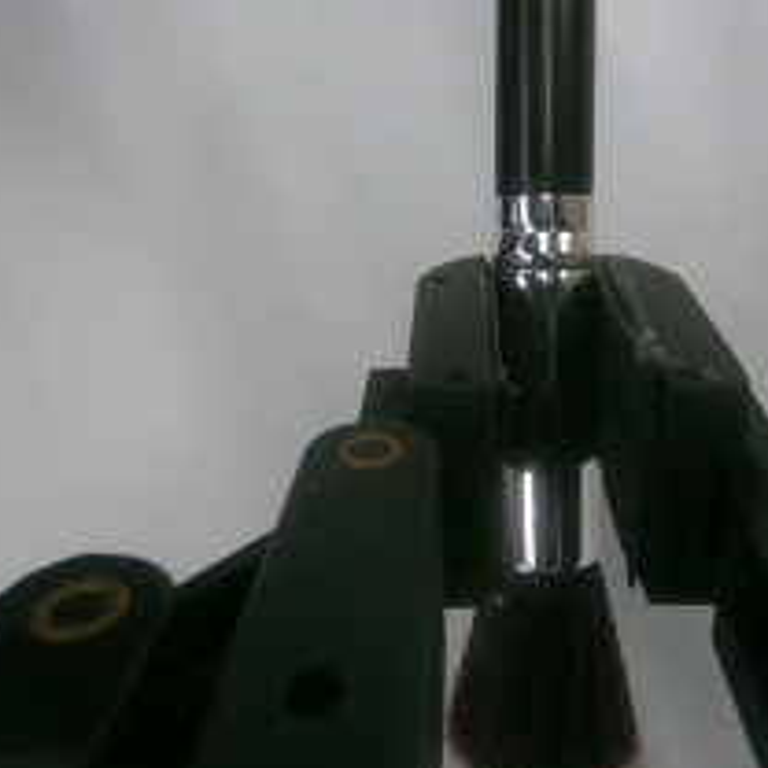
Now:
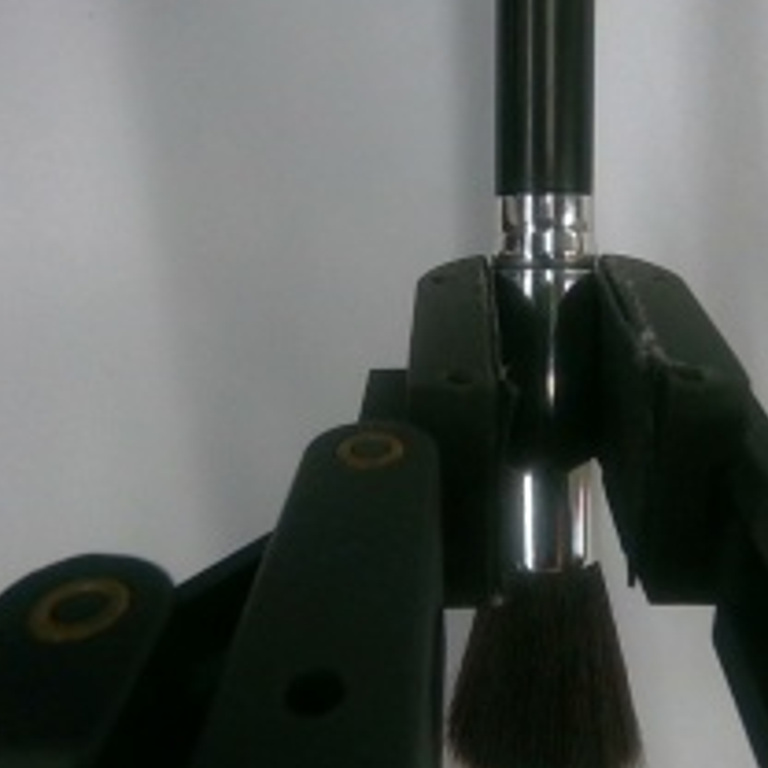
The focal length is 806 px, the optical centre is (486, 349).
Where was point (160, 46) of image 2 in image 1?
[151, 353]
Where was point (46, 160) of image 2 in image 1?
[84, 478]
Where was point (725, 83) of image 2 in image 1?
[618, 217]
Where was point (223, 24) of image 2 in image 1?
[194, 318]
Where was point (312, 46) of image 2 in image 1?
[266, 311]
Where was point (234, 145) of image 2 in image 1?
[226, 416]
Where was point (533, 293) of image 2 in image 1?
on the gripper
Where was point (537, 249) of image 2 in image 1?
moved
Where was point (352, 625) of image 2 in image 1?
on the gripper
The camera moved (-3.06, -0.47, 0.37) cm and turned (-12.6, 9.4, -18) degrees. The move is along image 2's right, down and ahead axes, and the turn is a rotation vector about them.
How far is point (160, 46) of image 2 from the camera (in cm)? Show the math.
In image 1: (151, 353)
Lens distortion: small
Corrected for the turn = (151, 353) rotated by (12.6, -9.4, 18) degrees = (15, 26)
Parallax in x = 15 - 160 = -145 px
Pixels from centre = 15 - 486 = -471 px
Depth = (focal length × move right - pixels from centre × move ahead) / parallax = (806 × (-3.06) - (-471) × 0.37) / (-145) = (-2466.36 - (-174.27)) / (-145) = -2292.09 / (-145) = 15.8 cm
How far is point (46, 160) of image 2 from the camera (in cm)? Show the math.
In image 1: (84, 478)
Lens distortion: small
Corrected for the turn = (84, 478) rotated by (12.6, -9.4, 18) degrees = (-94, 139)
Parallax in x = -94 - 46 = -140 px
Pixels from centre = -94 - 486 = -580 px
Depth = (focal length × move right - pixels from centre × move ahead) / parallax = (806 × (-3.06) - (-580) × 0.37) / (-140) = (-2466.36 - (-214.6)) / (-140) = -2251.76 / (-140) = 16.1 cm
